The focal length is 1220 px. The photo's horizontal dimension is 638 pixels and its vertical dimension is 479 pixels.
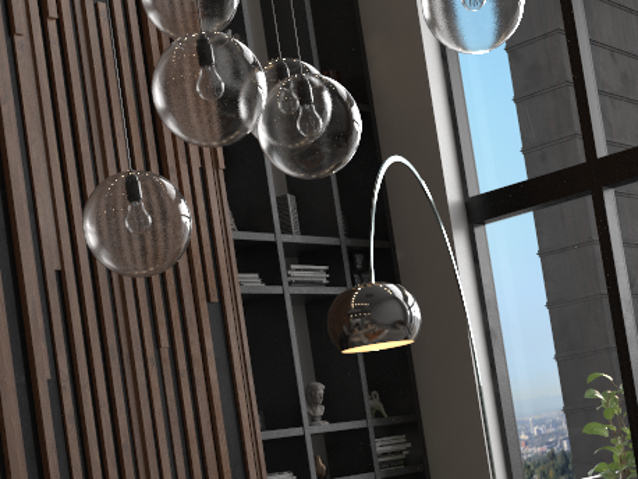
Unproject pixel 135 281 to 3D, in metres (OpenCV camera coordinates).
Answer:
(-0.81, 0.20, 5.50)

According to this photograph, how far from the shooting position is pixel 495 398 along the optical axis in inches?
270

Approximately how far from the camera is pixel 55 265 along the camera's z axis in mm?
5205

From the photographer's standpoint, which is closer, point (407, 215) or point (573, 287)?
point (573, 287)

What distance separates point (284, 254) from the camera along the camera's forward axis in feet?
22.5

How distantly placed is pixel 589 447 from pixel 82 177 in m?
3.08

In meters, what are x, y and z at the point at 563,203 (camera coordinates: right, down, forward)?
(1.36, -0.20, 6.74)

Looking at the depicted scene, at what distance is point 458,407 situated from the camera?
6.83 meters

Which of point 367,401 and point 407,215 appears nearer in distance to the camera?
point 367,401

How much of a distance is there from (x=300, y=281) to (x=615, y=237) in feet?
5.60

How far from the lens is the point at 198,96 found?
2.53 m

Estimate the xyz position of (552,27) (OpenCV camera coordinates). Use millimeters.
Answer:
(1299, -1171, 6846)

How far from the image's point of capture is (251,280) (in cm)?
630

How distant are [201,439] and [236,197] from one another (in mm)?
1589

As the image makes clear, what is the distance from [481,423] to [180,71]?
4.56 meters

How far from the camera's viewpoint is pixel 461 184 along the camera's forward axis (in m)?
7.09

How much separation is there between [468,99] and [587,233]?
1.13m

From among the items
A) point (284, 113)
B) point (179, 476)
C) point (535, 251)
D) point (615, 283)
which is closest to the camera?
point (284, 113)

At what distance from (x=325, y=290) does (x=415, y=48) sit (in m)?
1.55

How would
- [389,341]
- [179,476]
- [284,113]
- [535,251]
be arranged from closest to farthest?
[284,113]
[389,341]
[179,476]
[535,251]

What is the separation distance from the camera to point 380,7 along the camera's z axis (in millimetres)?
7341

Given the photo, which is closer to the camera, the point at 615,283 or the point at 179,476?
the point at 179,476

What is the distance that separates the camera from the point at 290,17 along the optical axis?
716cm
